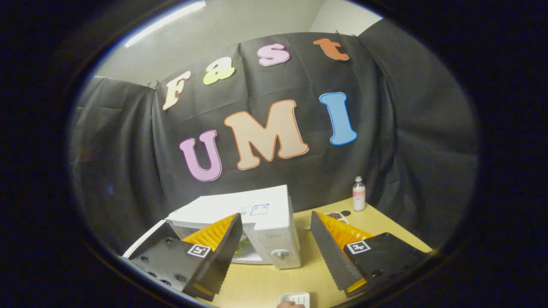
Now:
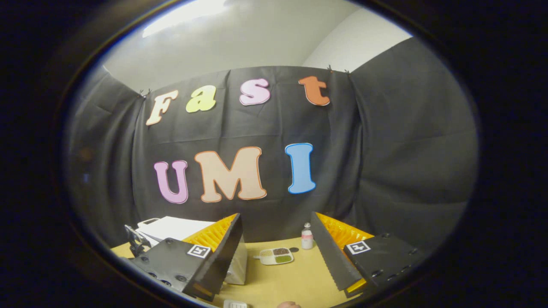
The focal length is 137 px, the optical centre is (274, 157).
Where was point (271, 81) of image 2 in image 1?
[286, 44]
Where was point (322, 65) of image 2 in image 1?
[329, 30]
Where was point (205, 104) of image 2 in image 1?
[223, 73]
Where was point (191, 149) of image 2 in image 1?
[218, 117]
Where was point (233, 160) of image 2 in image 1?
[268, 116]
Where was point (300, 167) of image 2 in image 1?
[339, 117]
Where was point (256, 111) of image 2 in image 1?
[280, 69]
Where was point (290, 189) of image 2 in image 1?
[332, 140]
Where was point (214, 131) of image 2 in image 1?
[240, 94]
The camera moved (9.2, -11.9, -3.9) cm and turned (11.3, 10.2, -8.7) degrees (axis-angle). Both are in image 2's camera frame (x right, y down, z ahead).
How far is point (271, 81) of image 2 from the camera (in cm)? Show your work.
In image 1: (286, 44)
Lens distortion: too large to triangulate
Estimated depth ≈ 78.8 cm
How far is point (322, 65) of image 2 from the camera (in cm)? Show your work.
In image 1: (329, 30)
Lens distortion: too large to triangulate
Estimated depth ≈ 134.2 cm
